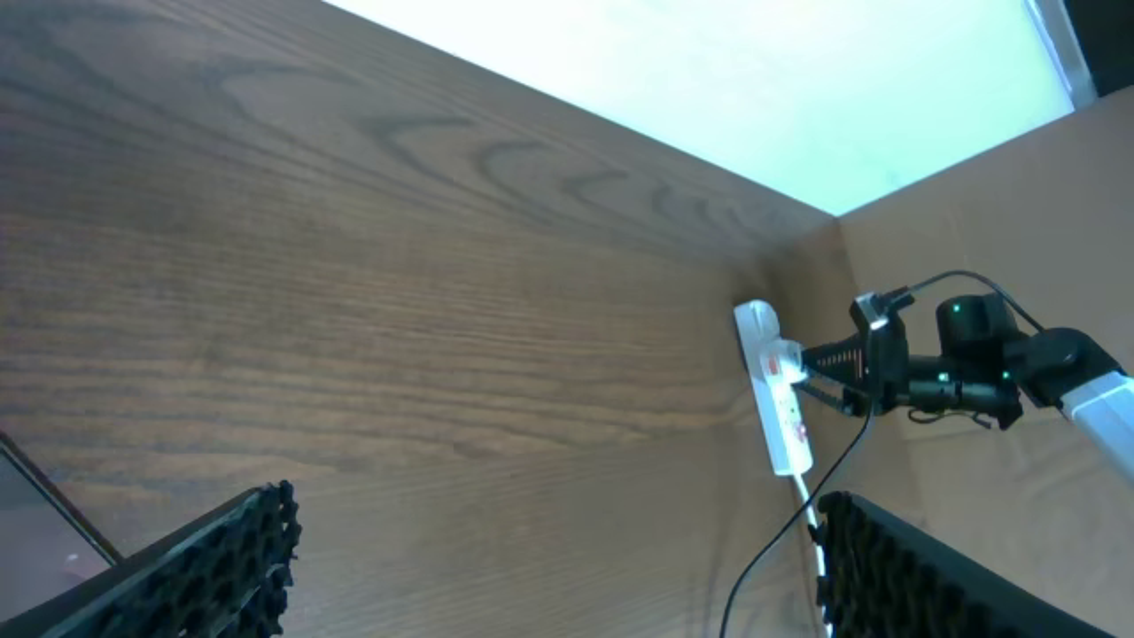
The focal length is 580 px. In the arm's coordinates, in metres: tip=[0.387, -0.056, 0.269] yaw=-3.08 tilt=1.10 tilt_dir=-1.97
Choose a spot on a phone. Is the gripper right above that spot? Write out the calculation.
Phone: pixel (57, 552)
Where the gripper would land: (195, 571)
Error right in the image ≈ -0.056 m
Error up in the image ≈ 0.005 m
Image right, in the arm's axes = (cos(yaw), sin(yaw)) = (cos(-3.08), sin(-3.08)) = (-0.998, -0.062)
Image up, in the arm's axes = (-sin(yaw), cos(yaw)) = (0.062, -0.998)
Move = error right · image right + error up · image up = -0.056 · (-0.998, -0.062) + 0.005 · (0.062, -0.998) = (0.056, -0.002) m
Target = tip + move = (0.387, -0.056) + (0.056, -0.002) = (0.443, -0.058) m
Length of the move = √(0.056² + (-0.002)²) = 0.056 m
Lined up (within 0.02 m)? 0.056 ≥ 0.02, so no
